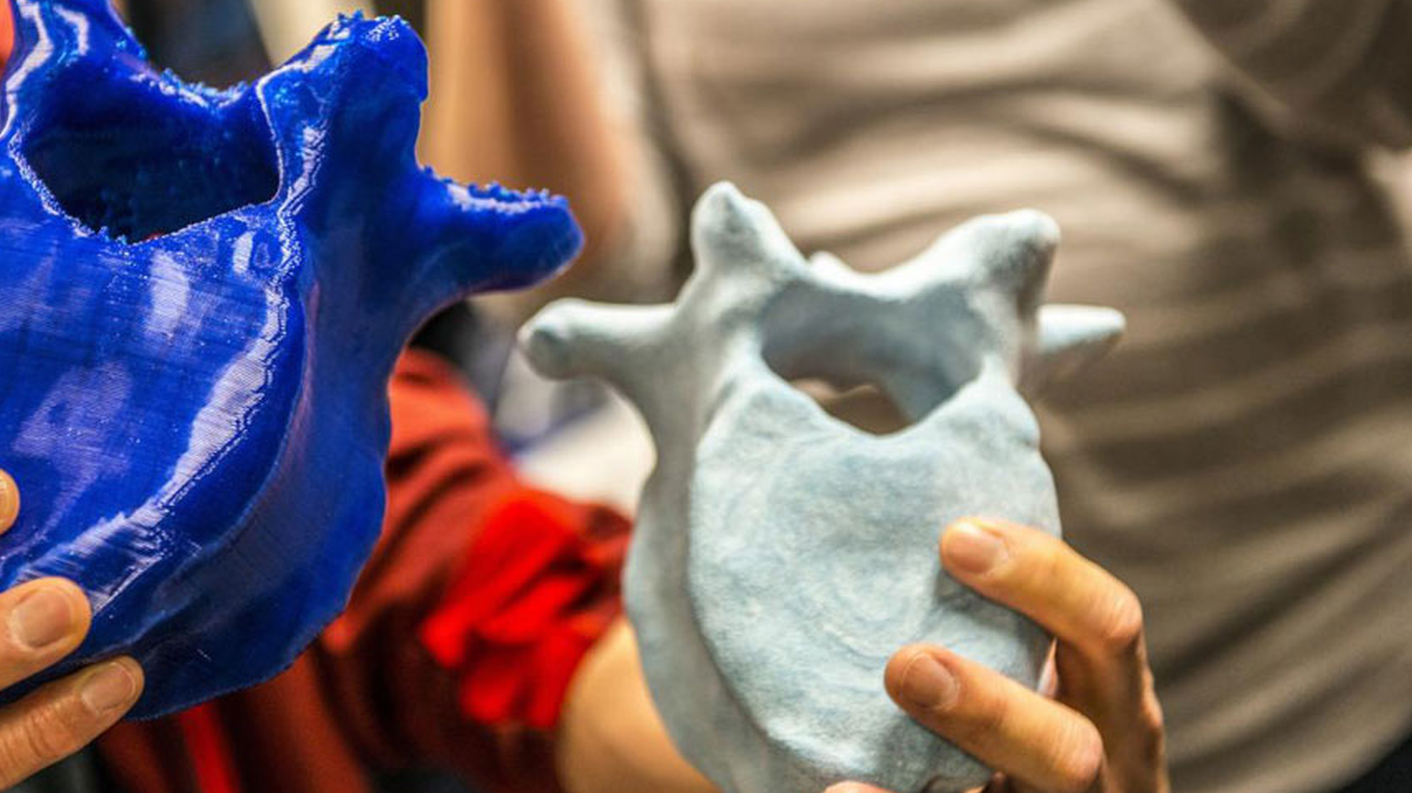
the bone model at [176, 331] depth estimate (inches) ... 16.7
